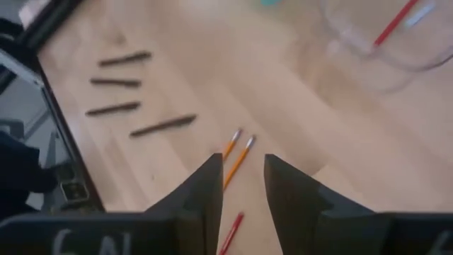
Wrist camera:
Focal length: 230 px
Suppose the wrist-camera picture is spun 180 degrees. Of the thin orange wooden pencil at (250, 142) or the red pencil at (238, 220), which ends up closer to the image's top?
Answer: the red pencil
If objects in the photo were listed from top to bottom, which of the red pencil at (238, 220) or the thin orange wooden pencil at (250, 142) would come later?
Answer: the red pencil
